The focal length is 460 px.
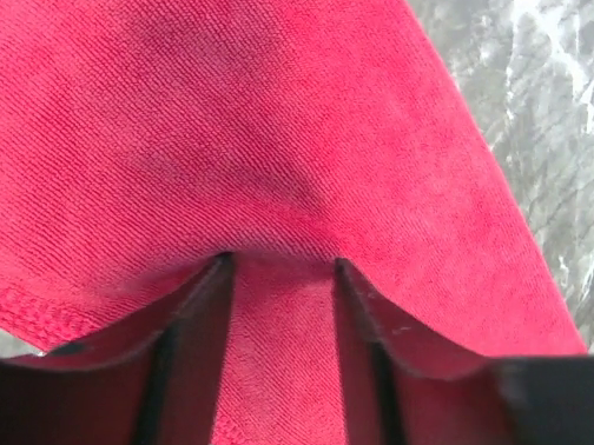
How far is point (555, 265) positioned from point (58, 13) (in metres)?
0.22

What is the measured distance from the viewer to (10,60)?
0.362ft

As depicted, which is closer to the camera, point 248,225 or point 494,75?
point 248,225

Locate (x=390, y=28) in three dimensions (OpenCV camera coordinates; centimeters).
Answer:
(3.0, -6.1, 14.3)

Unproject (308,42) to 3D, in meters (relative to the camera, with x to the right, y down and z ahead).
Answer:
(0.003, -0.053, 0.135)

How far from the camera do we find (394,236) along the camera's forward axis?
168 mm

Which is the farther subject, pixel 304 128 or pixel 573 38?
pixel 573 38

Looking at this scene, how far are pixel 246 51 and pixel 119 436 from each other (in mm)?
104

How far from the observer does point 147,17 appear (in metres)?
0.12

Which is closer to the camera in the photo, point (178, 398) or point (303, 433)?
point (178, 398)

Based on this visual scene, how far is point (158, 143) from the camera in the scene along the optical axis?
0.428 ft

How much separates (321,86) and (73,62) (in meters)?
0.07

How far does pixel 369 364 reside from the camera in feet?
0.24

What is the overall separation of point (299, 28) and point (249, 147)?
0.04 m

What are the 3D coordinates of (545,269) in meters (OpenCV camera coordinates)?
(0.111, 0.021, 0.204)

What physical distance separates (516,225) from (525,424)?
0.579 feet

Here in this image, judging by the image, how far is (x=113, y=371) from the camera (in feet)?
0.19

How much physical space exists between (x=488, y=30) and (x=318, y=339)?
128 mm

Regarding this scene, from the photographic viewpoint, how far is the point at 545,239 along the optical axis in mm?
210

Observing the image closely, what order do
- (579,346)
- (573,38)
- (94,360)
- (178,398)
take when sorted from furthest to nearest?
(579,346) > (573,38) > (178,398) > (94,360)

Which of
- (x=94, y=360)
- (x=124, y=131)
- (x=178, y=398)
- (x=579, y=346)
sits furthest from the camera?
(x=579, y=346)

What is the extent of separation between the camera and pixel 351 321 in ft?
0.33

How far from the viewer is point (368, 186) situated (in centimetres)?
15.7
